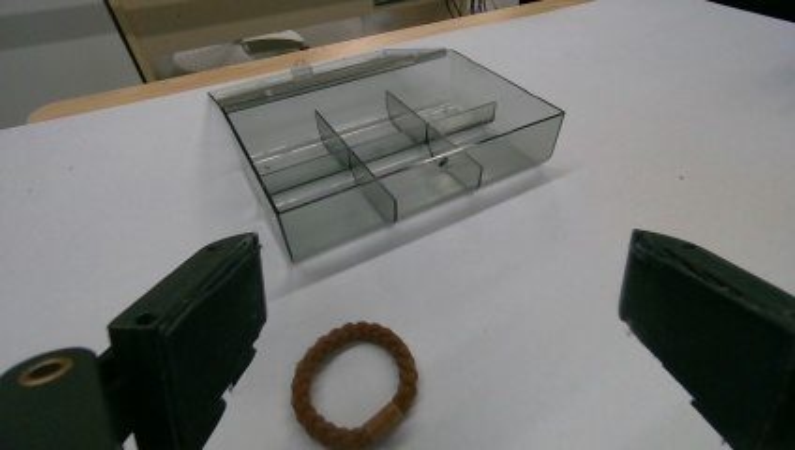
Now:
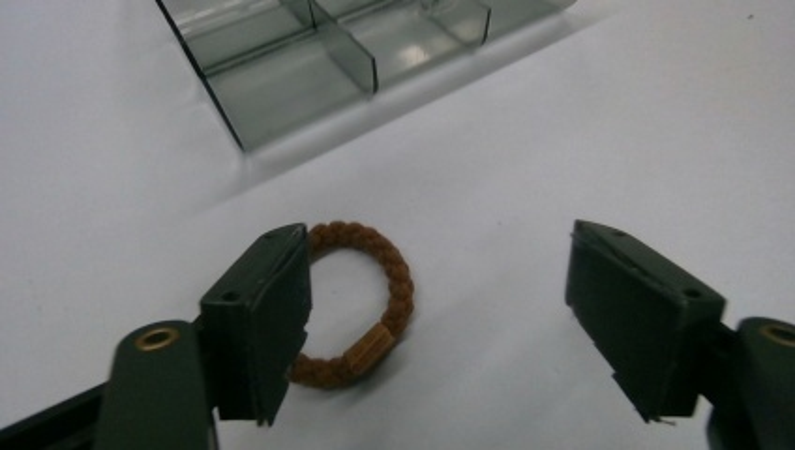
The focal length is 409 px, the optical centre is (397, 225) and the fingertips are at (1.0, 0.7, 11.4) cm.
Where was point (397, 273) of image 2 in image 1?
[406, 364]
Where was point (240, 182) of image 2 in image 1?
[287, 286]
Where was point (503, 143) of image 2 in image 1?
[491, 266]
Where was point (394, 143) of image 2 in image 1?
[407, 262]
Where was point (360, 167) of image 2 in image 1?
[381, 280]
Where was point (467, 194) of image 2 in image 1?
[462, 305]
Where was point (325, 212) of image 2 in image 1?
[352, 314]
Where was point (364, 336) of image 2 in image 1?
[379, 412]
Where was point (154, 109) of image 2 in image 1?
[223, 223]
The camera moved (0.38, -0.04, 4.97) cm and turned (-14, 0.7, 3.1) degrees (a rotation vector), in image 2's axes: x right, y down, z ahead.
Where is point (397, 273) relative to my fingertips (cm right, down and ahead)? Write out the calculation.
In image 1: (406, 364)
Lens distortion: small
With the camera's turn undone = (406, 364) rotated by (14, -0.7, -3.1) degrees = (405, 259)
Shift in y = 259 - 273 = -14 px
Pixels from centre = 259 - 225 = 34 px
Depth = (focal length * move down - pixels from centre * move ahead) / shift = (409 * (-0.04) - 34 * 4.97) / (-14) = (-16.36 - 168.98) / (-14) = -185.34 / (-14) = 13.2 cm
Right of the camera = (x - centre x) * depth / focal length = (397 - 397) * 13.2 / 409 = 0.0 cm
Down from the camera = (y - centre y) * depth / focal length = (273 - 225) * 13.2 / 409 = 1.5 cm
From the fingertips = (right, down, depth) - fingertips = (0.0, 1.5, 13.2) - (1.0, 0.7, 11.4) = (-1.0, 0.8, 1.8) cm
Between the fingers? no
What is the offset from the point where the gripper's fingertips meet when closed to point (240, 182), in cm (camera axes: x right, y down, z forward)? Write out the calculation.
In image 1: (287, 286)
Lens distortion: small
With the camera's turn undone = (287, 286) rotated by (14, -0.7, -3.1) degrees = (283, 192)
Shift in x = 283 - 240 = 43 px
Pixels from centre = 283 - 397 = -114 px
Depth = (focal length * move right - pixels from centre * move ahead) / shift = (409 * 0.38 - (-114) * 4.97) / 43 = (155.42 - (-566.58)) / 43 = 722 / 43 = 16.8 cm
Right of the camera = (x - centre x) * depth / focal length = (240 - 397) * 16.8 / 409 = -6.4 cm
Down from the camera = (y - centre y) * depth / focal length = (182 - 225) * 16.8 / 409 = -1.8 cm
From the fingertips = (right, down, depth) - fingertips = (-6.4, -1.8, 16.8) - (1.0, 0.7, 11.4) = (-7.4, -2.5, 5.4) cm
Between the fingers? no
